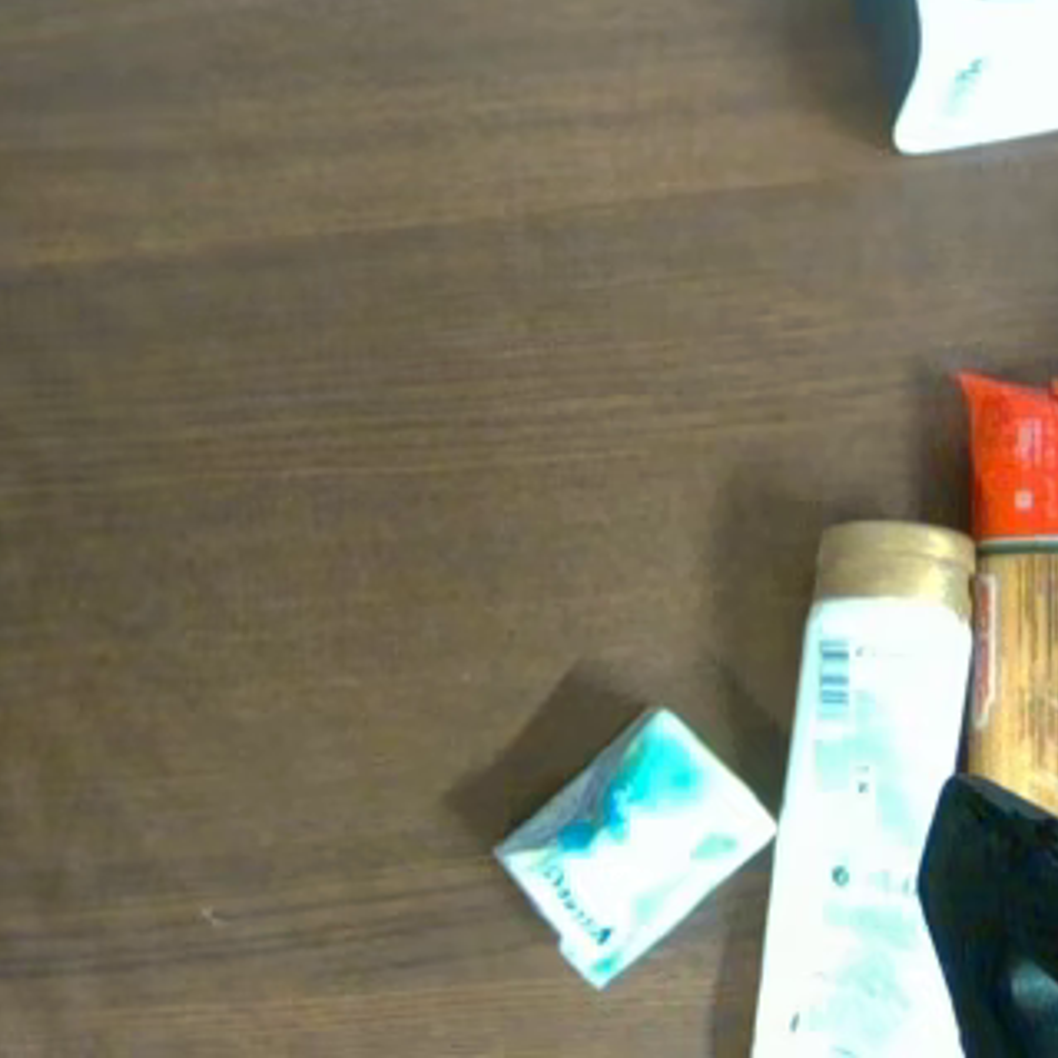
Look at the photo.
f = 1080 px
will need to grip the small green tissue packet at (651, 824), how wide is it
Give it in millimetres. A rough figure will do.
73
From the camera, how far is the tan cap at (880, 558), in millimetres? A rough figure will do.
348
